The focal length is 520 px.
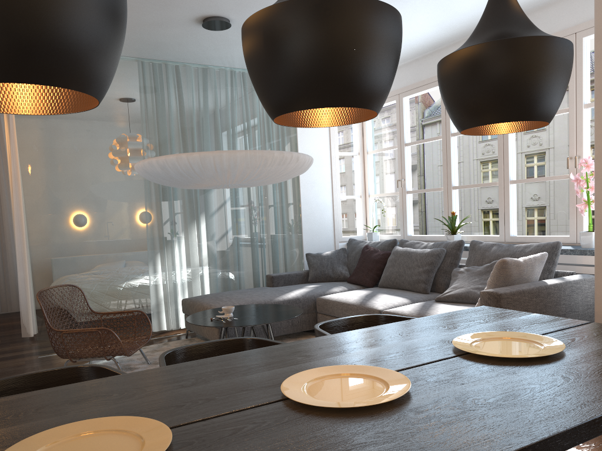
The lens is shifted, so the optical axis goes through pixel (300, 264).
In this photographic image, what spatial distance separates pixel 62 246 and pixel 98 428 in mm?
4027

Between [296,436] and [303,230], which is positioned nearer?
[296,436]

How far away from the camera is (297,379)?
1.50 m

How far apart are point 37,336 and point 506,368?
4.42m

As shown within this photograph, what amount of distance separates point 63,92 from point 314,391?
968 millimetres

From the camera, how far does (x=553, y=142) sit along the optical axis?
5727 cm

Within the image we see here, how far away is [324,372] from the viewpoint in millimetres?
1563

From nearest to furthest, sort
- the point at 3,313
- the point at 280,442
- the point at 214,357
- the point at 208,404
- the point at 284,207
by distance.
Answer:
the point at 280,442
the point at 208,404
the point at 214,357
the point at 284,207
the point at 3,313

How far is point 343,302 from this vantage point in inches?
177

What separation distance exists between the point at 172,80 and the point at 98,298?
2300 millimetres

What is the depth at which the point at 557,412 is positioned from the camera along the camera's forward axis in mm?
1197

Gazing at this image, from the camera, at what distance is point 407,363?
1.64 metres

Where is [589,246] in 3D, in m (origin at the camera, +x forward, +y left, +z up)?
(3.91, -2.18, 0.13)

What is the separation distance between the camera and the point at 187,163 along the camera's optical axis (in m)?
3.68

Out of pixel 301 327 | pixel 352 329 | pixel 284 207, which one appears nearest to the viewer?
pixel 352 329

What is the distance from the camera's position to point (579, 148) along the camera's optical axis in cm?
412

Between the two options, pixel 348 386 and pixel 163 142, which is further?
pixel 163 142

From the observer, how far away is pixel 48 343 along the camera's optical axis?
480 centimetres

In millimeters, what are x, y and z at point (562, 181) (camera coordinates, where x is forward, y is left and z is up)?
(56879, -28590, 9134)

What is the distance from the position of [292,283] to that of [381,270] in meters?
1.04

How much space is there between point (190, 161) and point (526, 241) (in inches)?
117

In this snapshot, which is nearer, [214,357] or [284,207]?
[214,357]

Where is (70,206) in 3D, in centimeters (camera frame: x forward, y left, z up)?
(484, 214, 54)
